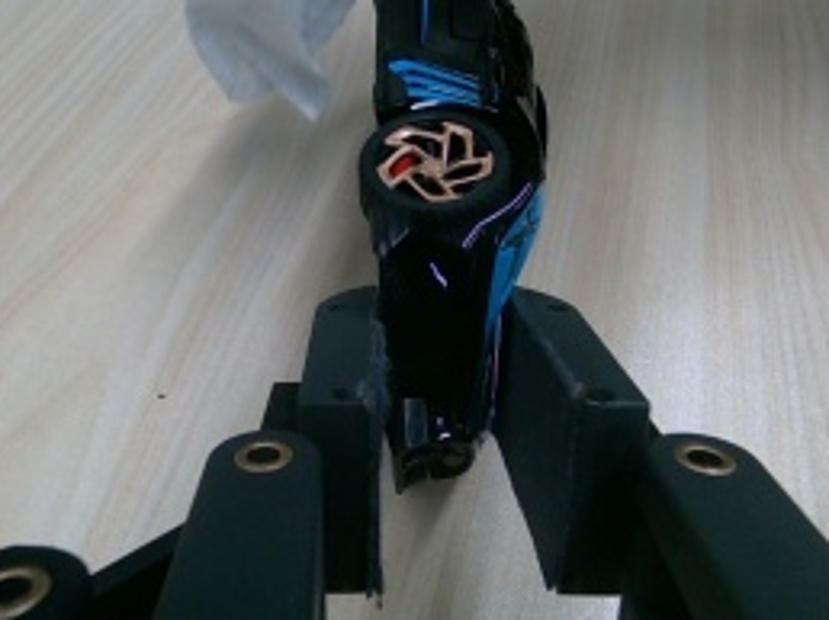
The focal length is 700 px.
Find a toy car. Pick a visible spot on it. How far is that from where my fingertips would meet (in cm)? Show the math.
Where the fingertips would meet: pixel (438, 345), depth ~ 11.4 cm
Toy car: pixel (448, 216), depth ~ 8.0 cm
Forward = object depth - fingertip depth = 8.0 - 11.4 = -3.4 cm
Right of the fingertips ~ -0.2 cm
Down from the fingertips ~ -1.7 cm
Distance = sqrt(forward**2 + right**2 + down**2) = sqrt((-3.4)**2 + (-0.2)**2 + (-1.7)**2) = 3.8 cm
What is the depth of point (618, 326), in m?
0.16
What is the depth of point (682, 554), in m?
0.06
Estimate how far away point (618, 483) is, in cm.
7.4
